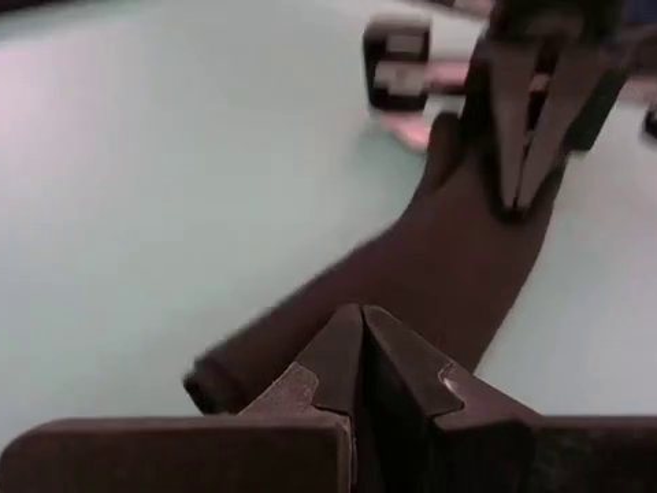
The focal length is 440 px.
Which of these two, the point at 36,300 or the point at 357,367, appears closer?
the point at 357,367

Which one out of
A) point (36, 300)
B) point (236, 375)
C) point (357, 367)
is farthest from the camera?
point (36, 300)

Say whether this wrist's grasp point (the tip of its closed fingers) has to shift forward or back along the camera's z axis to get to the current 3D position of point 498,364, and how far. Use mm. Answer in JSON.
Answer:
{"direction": "forward", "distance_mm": 53}

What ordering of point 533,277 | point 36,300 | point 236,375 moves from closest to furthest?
point 236,375, point 36,300, point 533,277

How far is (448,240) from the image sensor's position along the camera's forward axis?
171 mm

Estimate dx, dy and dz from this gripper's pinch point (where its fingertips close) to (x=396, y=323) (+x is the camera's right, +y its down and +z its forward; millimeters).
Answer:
(7, -4, -15)

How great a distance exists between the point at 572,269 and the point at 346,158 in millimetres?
131

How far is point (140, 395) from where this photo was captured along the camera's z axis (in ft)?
0.424

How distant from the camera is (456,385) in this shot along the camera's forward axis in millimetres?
67

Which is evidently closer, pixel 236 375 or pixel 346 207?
pixel 236 375

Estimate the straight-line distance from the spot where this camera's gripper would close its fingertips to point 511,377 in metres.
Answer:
0.080

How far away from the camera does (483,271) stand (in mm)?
175

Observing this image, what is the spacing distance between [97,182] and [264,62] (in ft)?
0.679

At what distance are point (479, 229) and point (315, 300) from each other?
9.4 cm

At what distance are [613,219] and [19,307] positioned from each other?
29.1 cm

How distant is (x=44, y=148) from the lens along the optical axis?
8.44 inches

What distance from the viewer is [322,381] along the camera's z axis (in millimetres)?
68

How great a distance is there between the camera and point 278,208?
20.8 cm

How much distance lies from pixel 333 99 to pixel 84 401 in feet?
0.859

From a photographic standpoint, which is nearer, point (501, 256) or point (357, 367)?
point (357, 367)

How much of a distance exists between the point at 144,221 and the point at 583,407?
18.2cm

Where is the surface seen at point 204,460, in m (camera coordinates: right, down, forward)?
(-0.010, 0.018, 0.036)

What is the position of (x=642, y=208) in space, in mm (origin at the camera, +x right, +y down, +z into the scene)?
(191, -23, 272)

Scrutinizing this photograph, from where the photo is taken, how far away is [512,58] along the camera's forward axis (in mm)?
229

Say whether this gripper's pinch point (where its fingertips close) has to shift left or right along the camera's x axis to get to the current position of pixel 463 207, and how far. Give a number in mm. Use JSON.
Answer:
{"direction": "right", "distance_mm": 49}

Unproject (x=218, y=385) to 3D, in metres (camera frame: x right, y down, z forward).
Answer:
(-0.026, 0.033, 0.104)

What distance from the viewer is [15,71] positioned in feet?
0.897
